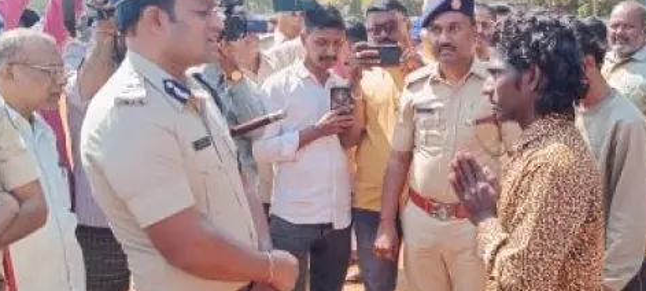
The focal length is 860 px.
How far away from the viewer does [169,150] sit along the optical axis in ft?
7.81

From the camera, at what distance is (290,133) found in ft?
13.5

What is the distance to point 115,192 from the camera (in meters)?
2.41

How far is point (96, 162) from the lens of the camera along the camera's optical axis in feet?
7.98

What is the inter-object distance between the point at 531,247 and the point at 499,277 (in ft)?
0.48

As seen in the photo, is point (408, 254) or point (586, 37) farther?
point (408, 254)

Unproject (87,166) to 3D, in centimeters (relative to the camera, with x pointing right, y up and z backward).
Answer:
(-65, -6, -250)

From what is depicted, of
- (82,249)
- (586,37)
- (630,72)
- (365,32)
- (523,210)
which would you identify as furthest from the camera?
(365,32)

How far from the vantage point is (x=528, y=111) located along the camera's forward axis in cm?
258

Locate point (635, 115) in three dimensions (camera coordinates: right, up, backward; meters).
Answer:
(1.29, 0.12, -3.45)

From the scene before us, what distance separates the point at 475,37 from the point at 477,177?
1.51m

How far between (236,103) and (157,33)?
5.27 feet

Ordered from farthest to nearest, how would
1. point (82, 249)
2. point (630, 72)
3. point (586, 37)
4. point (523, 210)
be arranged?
point (630, 72) → point (82, 249) → point (586, 37) → point (523, 210)

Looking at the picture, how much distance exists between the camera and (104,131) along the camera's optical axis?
2.41 meters

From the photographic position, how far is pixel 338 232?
170 inches

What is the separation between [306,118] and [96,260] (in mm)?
1224

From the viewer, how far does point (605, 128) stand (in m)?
3.51

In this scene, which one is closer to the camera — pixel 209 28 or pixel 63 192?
pixel 209 28

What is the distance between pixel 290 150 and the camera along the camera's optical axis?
4.08 meters

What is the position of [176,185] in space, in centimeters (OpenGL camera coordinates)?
(-38, -11, -235)

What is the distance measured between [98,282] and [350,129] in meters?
1.40

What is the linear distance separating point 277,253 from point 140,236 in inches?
15.2

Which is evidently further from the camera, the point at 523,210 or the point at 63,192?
the point at 63,192
